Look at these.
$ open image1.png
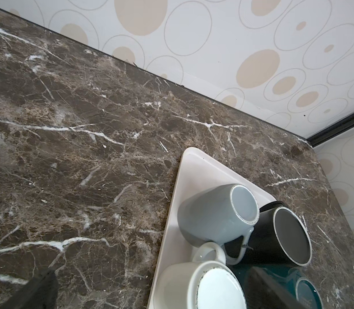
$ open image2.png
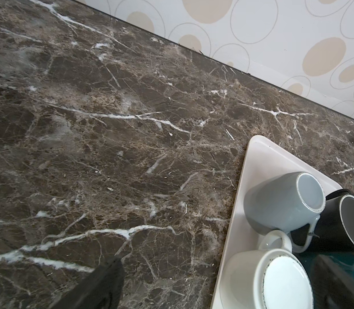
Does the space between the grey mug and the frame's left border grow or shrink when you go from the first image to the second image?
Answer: grow
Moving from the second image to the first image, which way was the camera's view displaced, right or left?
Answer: right
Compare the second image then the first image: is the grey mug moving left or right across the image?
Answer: left
